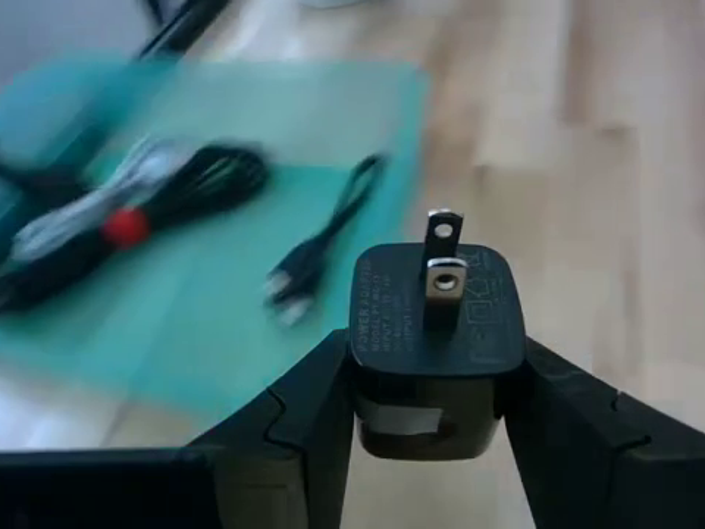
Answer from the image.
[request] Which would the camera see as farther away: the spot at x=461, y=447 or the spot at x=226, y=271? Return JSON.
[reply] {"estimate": "spot at x=226, y=271"}
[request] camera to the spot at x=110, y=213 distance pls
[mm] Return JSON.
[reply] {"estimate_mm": 321}
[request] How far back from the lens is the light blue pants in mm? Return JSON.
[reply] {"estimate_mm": null}
